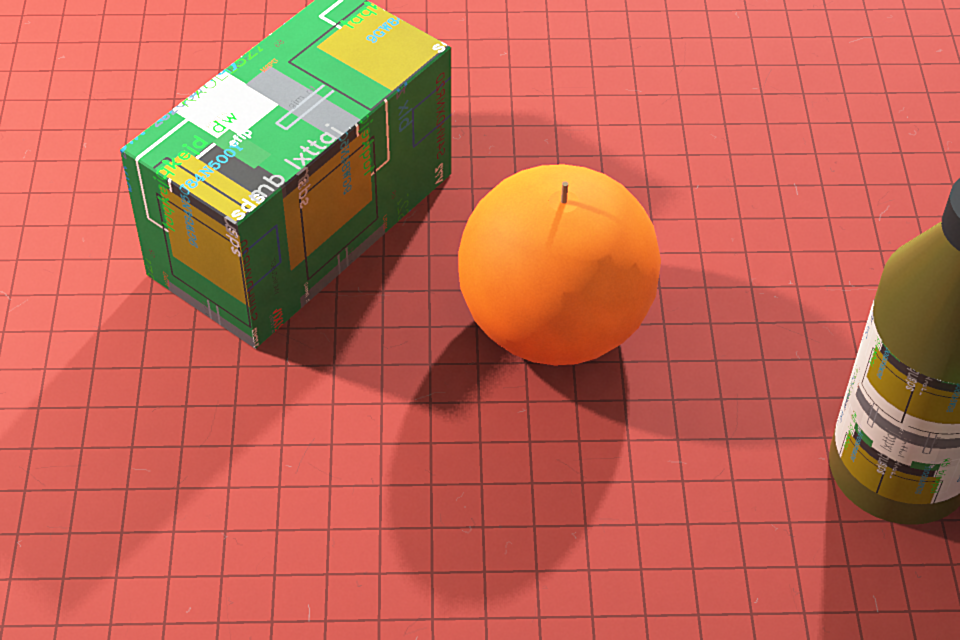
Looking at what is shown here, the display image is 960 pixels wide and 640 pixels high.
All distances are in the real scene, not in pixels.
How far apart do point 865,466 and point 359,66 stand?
10.36 inches

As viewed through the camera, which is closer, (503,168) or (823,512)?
(823,512)

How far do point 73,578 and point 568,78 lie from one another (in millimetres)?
341

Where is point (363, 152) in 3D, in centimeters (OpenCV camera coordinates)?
(-4.8, -7.0, 71.5)

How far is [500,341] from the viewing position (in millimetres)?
697

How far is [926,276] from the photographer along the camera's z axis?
0.59 meters

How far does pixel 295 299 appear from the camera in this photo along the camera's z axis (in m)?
0.73

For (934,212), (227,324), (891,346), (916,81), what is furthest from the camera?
(916,81)

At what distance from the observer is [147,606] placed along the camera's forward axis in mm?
649

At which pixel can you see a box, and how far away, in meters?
(291,163), 0.685 meters

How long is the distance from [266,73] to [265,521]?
187 mm

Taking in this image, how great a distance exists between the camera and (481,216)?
69.0cm

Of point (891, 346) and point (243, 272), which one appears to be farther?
point (243, 272)

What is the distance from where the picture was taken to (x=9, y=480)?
2.244 ft

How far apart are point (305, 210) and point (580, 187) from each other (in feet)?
0.37

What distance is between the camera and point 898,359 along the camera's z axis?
0.61 metres

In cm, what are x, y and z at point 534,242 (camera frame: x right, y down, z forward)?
(2.1, -3.0, 67.0)

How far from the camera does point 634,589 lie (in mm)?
657
